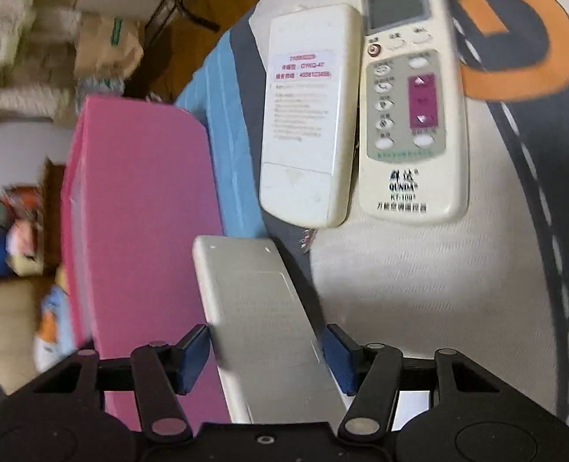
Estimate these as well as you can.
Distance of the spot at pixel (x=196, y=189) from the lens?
Roughly 25.9 cm.
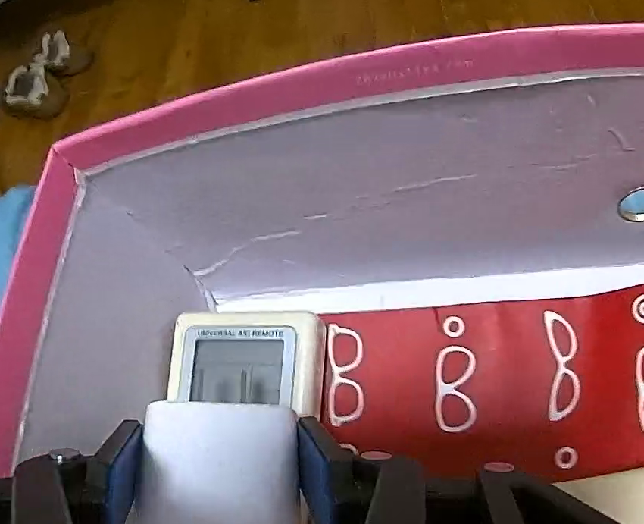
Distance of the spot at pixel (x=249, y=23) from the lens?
Roughly 101.4 cm.
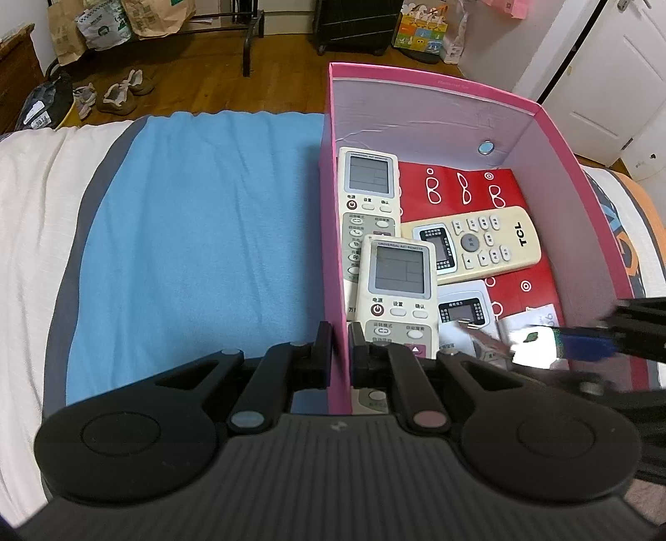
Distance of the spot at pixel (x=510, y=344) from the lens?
Roughly 18.7 cm.
